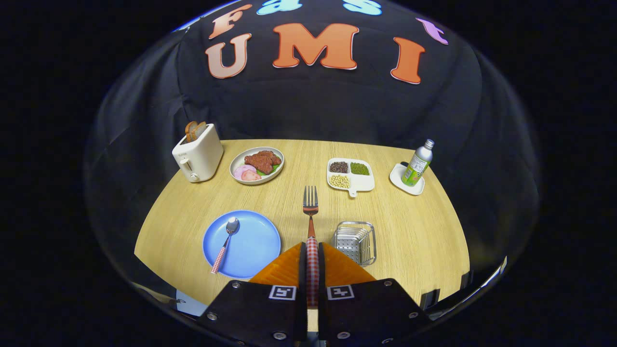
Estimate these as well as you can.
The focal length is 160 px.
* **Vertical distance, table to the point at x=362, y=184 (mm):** 16
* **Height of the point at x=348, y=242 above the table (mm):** 16
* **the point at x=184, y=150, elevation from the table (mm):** 164
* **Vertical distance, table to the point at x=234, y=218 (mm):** 16
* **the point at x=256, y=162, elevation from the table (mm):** 25
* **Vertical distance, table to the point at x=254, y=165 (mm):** 21
